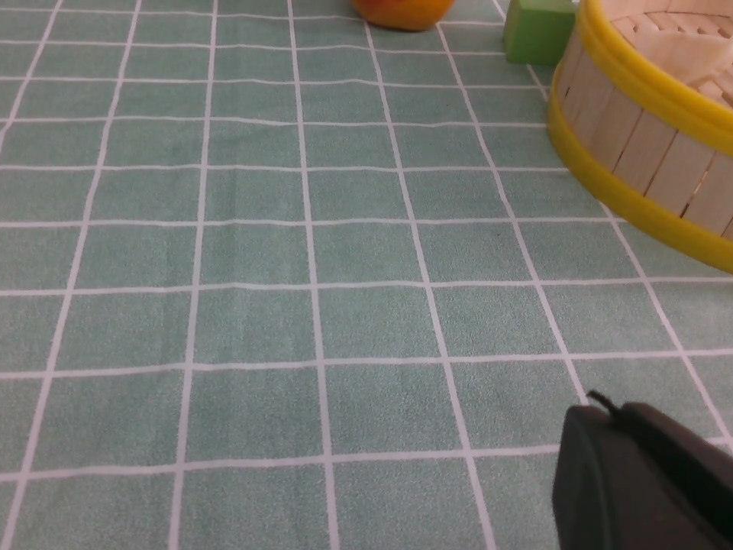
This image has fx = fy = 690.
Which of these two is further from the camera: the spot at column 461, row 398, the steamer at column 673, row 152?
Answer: The steamer at column 673, row 152.
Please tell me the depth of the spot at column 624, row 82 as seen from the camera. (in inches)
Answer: Approx. 12.3 in.
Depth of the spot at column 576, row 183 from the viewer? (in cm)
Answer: Approx. 35.2 cm.
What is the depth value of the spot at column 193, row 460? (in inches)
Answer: Approx. 8.8 in.
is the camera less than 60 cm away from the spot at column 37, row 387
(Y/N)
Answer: Y.
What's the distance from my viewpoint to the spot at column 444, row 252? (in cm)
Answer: Approx. 30.6 cm.
